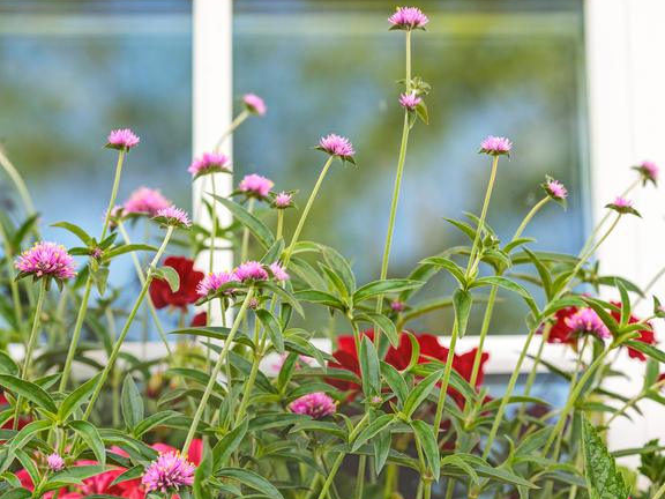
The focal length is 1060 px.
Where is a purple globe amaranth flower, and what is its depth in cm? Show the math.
Location: (46, 262)
Edges: (16, 259), (77, 266)
Size in the image = √((77 − 16)² + (266 − 259)²) = 61 px
Actual size ≈ 3.1 cm
Distance from the camera = focal length × actual size / size in the image = 1060 × 3.1 / 61 = 53.9 cm
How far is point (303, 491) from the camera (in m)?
0.684
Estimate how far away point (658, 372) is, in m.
0.691
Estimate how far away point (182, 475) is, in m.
0.522
